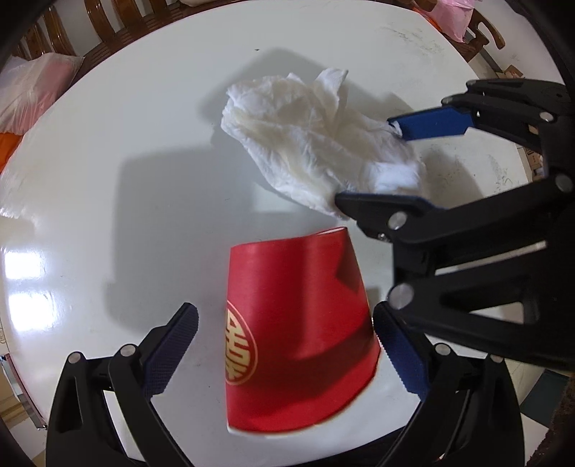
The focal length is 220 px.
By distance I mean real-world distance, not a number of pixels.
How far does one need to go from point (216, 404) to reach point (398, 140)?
20.4 centimetres

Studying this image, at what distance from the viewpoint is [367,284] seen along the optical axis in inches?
4.77

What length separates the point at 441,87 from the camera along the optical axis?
133 millimetres

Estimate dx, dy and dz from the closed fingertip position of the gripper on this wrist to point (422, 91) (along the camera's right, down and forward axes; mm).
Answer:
(120, -167, 1)

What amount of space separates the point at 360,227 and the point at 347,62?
14.7cm

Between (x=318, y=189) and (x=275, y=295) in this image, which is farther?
(x=318, y=189)

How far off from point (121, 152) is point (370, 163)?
168 mm

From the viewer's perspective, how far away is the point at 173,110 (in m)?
0.123

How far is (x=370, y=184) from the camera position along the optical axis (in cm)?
10.3

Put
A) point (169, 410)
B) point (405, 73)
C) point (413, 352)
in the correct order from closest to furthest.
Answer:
point (413, 352), point (169, 410), point (405, 73)

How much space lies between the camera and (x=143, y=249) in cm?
11.8

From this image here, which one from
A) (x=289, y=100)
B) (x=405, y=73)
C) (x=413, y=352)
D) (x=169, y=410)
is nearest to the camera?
(x=413, y=352)

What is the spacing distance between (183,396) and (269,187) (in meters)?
0.151

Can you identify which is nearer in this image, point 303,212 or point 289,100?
point 289,100

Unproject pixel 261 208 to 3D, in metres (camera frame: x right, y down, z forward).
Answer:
(-0.013, -0.019, 0.121)

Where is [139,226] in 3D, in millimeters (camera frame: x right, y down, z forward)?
(-93, -10, 118)

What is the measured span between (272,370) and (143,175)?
0.137 metres

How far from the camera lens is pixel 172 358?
75 mm

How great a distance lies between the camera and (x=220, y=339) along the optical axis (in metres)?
0.117

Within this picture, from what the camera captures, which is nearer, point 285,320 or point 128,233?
point 285,320

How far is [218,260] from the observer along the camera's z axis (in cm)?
11.9

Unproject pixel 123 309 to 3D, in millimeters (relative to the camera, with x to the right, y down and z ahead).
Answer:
(-110, 46, 115)

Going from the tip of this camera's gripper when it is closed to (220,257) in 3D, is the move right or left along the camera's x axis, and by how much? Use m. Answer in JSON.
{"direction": "left", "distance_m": 0.036}

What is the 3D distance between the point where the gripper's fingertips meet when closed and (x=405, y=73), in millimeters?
214

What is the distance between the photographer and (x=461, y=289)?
39mm

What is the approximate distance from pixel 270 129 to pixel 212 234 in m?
0.066

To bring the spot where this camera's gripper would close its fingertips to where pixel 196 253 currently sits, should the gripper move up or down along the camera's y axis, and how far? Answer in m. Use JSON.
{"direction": "up", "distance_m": 0.028}
